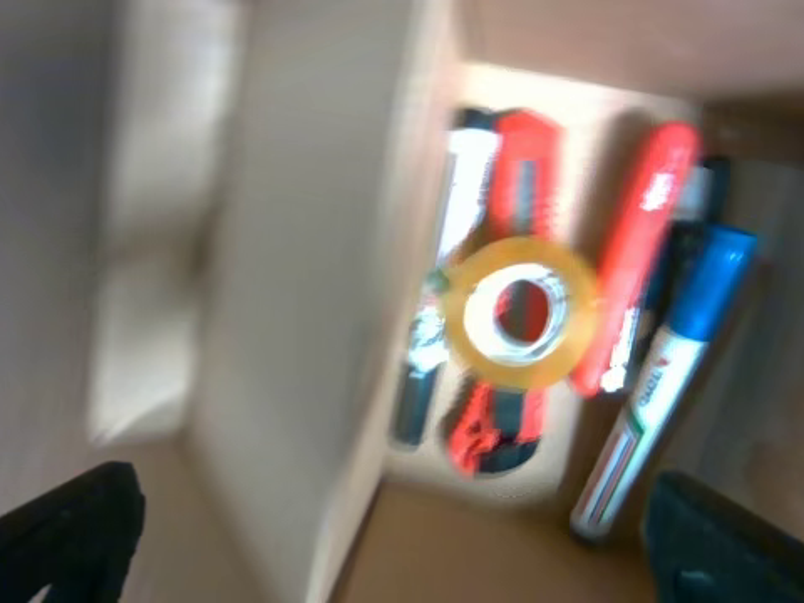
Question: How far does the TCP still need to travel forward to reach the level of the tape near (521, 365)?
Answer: about 99 millimetres

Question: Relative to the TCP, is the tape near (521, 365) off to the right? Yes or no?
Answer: yes

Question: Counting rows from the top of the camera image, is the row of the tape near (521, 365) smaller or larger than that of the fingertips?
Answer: smaller

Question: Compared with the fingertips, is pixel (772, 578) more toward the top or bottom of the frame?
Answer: bottom

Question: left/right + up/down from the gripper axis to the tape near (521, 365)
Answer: right by 51 millimetres and down by 37 millimetres

